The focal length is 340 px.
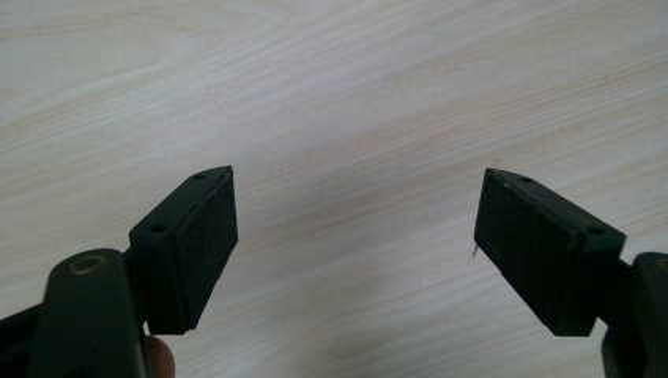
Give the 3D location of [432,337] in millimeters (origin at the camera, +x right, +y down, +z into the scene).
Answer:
(45, 68, 157)

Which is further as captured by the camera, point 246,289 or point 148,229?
point 246,289

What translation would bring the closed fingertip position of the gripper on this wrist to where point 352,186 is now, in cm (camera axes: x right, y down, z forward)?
(-0.1, -0.3, 5.2)

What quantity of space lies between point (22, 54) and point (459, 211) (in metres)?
0.225

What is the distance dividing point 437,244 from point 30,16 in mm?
228

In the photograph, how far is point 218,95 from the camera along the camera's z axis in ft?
0.546

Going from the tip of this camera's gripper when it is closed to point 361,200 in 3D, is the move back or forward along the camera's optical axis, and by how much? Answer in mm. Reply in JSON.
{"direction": "forward", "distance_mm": 51}

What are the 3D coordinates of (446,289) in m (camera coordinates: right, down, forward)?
(0.052, 0.047, 0.159)

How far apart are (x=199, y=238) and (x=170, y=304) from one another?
0.051 ft

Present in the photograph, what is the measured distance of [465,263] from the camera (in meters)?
0.161

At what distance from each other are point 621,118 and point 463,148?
0.082 metres

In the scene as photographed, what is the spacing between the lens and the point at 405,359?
15.6 centimetres

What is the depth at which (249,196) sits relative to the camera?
162mm

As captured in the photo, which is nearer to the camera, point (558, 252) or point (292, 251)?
point (558, 252)

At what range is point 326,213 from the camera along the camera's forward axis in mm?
162

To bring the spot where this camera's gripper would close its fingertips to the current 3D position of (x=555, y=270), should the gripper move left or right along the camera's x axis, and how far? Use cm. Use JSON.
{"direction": "right", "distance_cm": 3.9}

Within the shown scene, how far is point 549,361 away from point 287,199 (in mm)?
143

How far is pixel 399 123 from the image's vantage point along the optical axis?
16.7 centimetres

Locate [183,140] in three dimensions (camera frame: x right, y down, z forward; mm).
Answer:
(-72, -23, 164)

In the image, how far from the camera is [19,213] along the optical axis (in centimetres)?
15.9

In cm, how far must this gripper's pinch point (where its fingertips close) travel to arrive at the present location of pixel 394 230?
5.6

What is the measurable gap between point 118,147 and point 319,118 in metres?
0.097

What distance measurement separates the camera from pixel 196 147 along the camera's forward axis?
0.164 metres

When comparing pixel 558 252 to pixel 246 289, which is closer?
pixel 558 252

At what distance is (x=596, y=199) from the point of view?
16.5 centimetres
